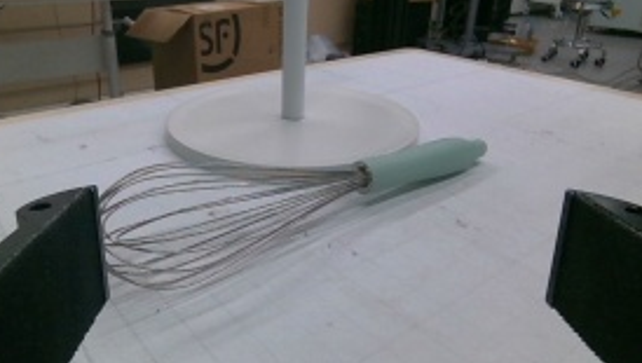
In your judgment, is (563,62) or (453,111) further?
(563,62)

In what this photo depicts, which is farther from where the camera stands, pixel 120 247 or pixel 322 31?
pixel 322 31

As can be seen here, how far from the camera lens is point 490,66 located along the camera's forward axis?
2.255 ft

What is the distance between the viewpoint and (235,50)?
1.991 meters

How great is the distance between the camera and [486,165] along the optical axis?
39.0 centimetres

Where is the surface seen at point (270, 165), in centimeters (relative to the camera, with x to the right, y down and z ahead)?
(-3.5, -1.1, 34.4)

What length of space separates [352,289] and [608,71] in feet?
12.159

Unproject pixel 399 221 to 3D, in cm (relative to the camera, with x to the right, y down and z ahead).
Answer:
(4.5, 2.4, 30.6)

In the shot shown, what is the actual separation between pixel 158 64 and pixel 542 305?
1.997m

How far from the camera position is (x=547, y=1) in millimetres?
4735

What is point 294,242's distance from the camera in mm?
279

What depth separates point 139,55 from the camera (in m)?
2.677

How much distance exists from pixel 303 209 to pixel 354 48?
3.272 meters

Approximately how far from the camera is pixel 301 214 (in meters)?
0.306

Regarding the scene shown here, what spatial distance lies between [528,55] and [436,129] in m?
3.696

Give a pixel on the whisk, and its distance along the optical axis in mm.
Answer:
[249,214], 305 mm

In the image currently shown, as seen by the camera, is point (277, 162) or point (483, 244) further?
point (277, 162)

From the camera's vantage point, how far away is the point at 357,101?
1.579 ft
